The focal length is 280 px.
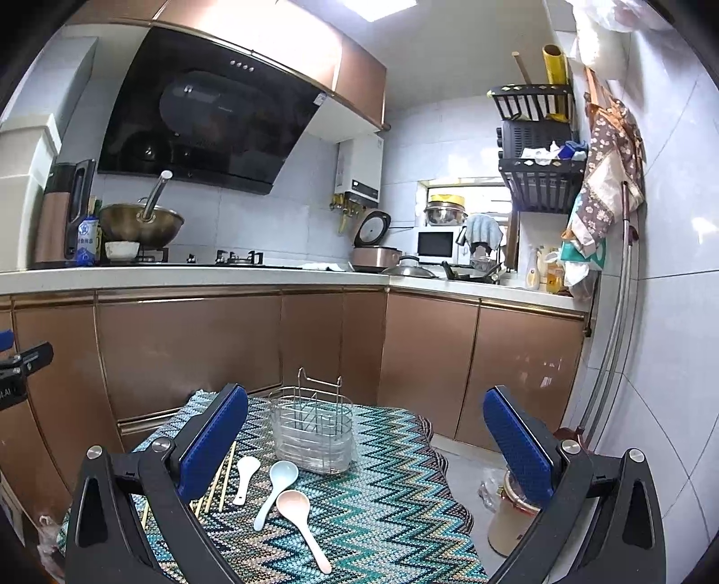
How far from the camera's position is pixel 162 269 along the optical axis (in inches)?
21.00

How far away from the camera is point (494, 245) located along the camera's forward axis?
4.473 feet

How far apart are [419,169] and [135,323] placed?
1.91 m

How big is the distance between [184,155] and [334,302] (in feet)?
2.98

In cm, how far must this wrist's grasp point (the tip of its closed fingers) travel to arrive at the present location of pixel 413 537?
33.9

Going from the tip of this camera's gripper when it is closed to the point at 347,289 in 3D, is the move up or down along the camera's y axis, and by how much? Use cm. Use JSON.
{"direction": "up", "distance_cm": 10.4}

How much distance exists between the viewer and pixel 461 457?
1.07 meters

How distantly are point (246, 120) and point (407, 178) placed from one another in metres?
1.28

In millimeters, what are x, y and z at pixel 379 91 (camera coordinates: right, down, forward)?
(76, -1271, 1285)

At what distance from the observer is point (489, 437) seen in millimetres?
1048

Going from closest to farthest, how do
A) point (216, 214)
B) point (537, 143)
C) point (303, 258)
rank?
point (537, 143), point (216, 214), point (303, 258)

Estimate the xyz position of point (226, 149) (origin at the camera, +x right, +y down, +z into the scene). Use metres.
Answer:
(-0.591, -0.663, 0.929)

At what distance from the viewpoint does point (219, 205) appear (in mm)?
1140

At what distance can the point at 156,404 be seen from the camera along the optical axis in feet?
1.78

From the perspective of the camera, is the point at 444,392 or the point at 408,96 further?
the point at 408,96

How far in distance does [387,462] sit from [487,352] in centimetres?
74.8

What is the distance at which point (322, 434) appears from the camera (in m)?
0.41

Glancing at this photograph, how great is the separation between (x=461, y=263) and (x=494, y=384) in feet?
2.69

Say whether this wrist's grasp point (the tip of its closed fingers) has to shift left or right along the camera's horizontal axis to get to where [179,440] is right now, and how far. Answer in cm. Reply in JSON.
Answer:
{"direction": "left", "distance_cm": 6.5}

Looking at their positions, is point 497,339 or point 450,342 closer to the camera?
point 497,339

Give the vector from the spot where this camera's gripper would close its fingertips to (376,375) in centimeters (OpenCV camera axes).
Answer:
(5.2, 31.8, 124.6)

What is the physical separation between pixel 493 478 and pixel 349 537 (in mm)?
900

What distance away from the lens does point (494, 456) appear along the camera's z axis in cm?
102.0

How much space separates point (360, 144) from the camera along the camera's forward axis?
163.3 cm

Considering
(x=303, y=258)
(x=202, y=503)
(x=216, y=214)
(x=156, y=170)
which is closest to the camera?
(x=202, y=503)

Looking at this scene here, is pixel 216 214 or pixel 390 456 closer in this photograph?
pixel 390 456

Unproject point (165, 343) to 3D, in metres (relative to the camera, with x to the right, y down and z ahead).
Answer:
(-0.510, 0.096, 0.564)
